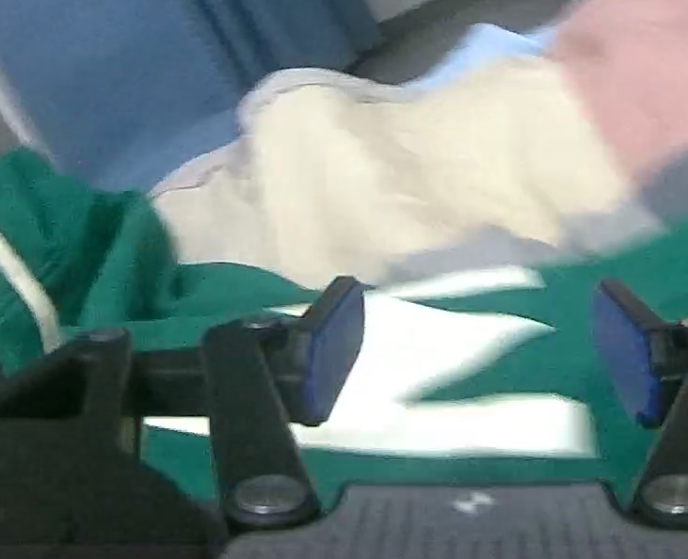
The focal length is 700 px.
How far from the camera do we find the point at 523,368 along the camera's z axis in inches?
9.75

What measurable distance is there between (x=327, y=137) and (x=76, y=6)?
897 millimetres

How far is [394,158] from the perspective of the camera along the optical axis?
0.40 meters

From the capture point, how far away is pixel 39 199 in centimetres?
50.1

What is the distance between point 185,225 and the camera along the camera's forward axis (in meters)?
0.52

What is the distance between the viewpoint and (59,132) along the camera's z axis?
3.992 ft

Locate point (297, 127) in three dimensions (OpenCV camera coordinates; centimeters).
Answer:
(-3.2, -10.0, 46.0)

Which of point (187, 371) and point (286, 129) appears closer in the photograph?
point (187, 371)

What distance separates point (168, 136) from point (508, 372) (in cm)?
106.1

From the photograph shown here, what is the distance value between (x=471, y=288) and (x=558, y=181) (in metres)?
0.08

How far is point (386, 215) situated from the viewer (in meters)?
0.38

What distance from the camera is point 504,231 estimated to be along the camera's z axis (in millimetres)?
332

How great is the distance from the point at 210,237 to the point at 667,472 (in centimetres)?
45.2

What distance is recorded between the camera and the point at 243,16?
1.83 meters

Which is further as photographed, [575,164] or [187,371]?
[575,164]

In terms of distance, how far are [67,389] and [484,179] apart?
30.3 centimetres

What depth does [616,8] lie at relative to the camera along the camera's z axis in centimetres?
41.4

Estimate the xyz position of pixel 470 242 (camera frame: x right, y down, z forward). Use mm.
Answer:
(61, -18, 339)

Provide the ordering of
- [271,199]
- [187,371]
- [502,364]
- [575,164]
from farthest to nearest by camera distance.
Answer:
[271,199], [575,164], [502,364], [187,371]

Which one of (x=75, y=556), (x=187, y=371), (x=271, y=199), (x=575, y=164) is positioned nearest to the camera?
(x=75, y=556)

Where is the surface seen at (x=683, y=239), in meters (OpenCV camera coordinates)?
(0.139, -0.013, 0.264)

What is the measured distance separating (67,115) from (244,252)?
0.91 meters
